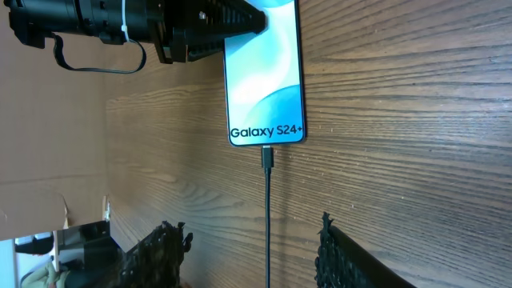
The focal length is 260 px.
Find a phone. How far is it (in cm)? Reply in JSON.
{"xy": [262, 55], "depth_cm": 27.0}
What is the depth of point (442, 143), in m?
0.178
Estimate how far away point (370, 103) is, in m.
0.213
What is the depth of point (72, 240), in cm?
264.2
